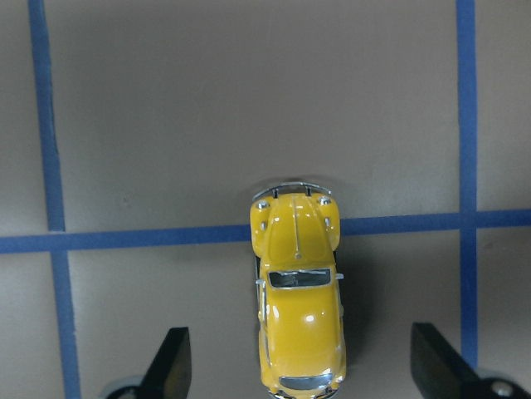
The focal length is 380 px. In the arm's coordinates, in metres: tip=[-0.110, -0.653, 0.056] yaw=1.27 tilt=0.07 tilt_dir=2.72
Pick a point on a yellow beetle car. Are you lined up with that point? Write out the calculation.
Yellow beetle car: pixel (299, 307)
Where the gripper would land: (293, 316)
Gap right in the image ~ 0.003 m
Gap up in the image ~ 0.004 m
Image right, in the arm's axes = (cos(yaw), sin(yaw)) = (cos(1.27), sin(1.27)) = (0.296, 0.955)
Image up, in the arm's axes = (-sin(yaw), cos(yaw)) = (-0.955, 0.296)
Move = gap right * image right + gap up * image up = 0.003 * (0.296, 0.955) + 0.004 * (-0.955, 0.296) = (-0.003, 0.004) m
Target = tip + move = (-0.110, -0.653) + (-0.003, 0.004) = (-0.113, -0.649) m
Distance to move = sqrt((-0.003)**2 + 0.004**2) = 0.005 m
Lined up (within 0.02 m)? 0.005 < 0.02, so yes
